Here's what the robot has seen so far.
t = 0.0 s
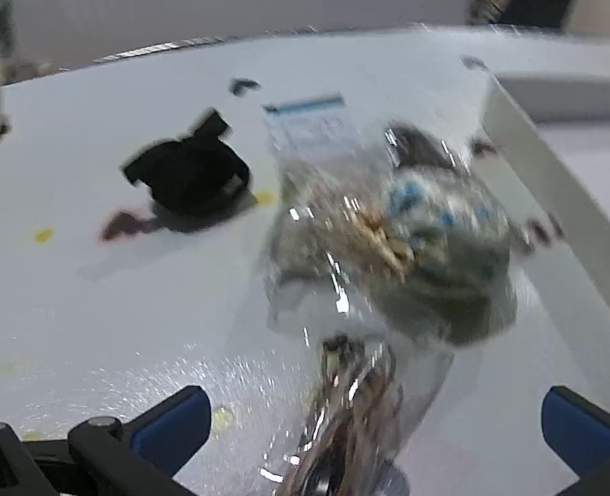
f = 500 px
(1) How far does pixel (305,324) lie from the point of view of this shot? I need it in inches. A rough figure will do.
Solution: 11 inches
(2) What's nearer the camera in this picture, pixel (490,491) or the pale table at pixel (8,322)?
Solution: Pixel (490,491)
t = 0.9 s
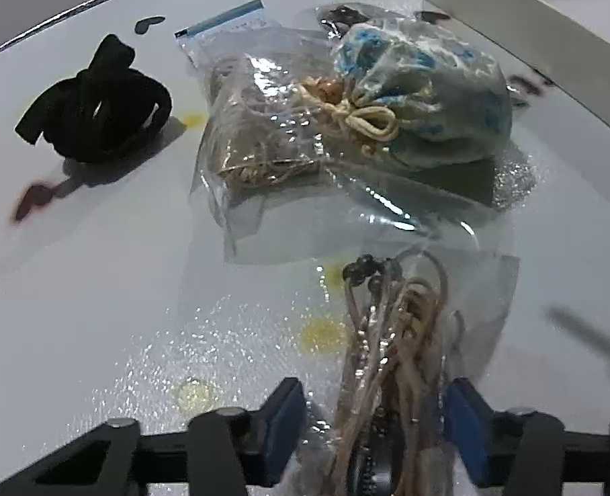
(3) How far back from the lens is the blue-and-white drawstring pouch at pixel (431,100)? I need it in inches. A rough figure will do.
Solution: 7 inches
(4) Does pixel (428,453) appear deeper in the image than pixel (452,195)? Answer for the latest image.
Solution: No
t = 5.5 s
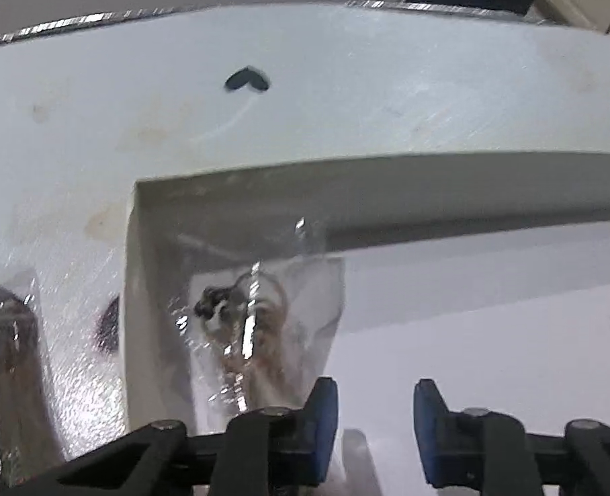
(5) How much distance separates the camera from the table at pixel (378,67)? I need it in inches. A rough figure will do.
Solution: 13 inches
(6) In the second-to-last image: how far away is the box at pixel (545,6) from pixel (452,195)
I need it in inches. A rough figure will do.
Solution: 5 inches
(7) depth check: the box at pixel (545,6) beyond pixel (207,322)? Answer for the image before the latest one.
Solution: Yes
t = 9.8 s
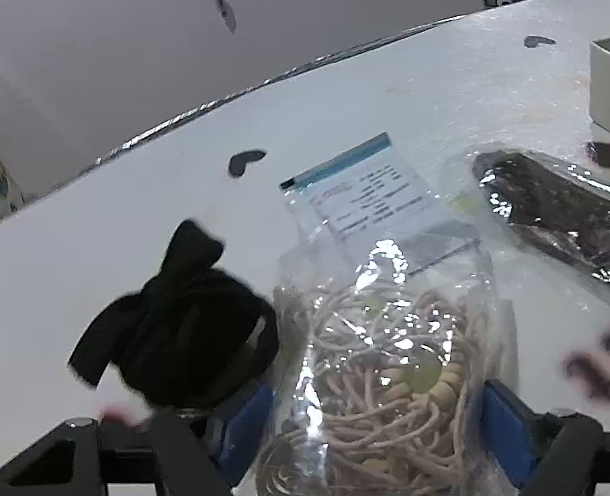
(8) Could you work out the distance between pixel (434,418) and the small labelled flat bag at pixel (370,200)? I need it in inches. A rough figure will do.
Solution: 5 inches
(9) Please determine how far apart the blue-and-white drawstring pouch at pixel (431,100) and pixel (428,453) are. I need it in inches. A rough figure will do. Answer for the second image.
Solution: 5 inches
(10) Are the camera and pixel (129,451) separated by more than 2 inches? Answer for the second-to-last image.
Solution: Yes
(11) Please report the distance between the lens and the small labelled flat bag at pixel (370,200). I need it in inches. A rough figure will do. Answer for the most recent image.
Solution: 10 inches
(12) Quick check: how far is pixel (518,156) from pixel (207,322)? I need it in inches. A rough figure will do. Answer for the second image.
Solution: 7 inches
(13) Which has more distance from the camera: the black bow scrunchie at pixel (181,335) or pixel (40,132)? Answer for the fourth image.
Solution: Pixel (40,132)
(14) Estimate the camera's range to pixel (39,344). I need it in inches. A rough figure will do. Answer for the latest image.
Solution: 10 inches
